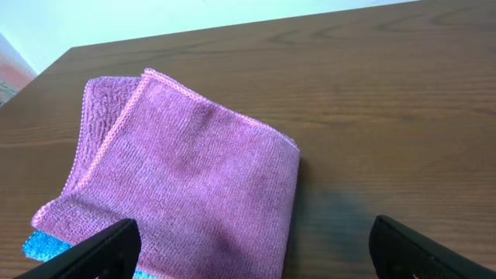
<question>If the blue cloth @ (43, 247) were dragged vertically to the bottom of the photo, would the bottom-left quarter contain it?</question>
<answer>yes</answer>
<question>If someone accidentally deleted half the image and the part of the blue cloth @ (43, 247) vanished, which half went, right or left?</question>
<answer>left</answer>
